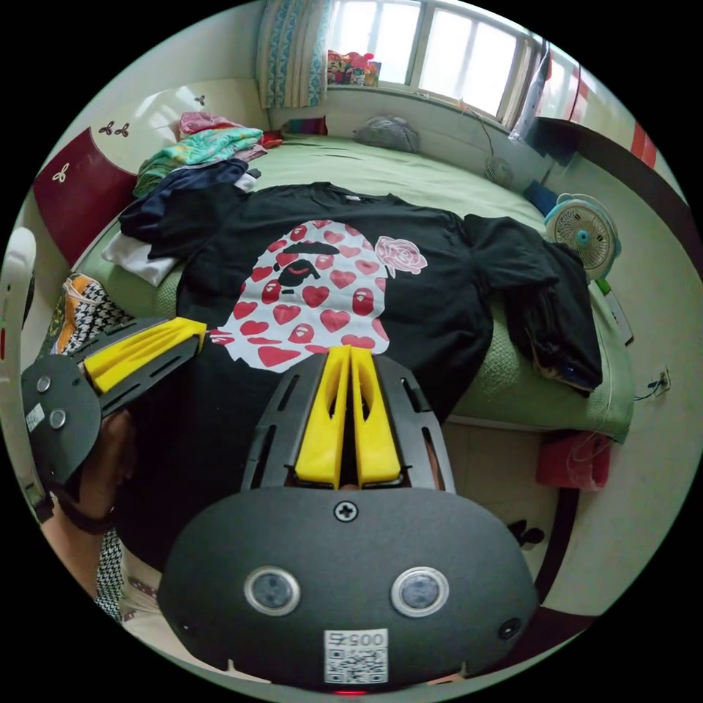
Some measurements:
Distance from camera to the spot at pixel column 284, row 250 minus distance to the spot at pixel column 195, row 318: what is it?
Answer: 2.1 inches.
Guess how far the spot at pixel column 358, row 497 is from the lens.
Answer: 1.9 inches.
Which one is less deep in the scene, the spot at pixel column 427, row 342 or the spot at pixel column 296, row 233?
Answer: The spot at pixel column 427, row 342.
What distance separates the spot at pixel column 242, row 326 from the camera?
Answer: 10.2 inches.
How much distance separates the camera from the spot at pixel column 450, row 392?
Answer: 10.5 inches.
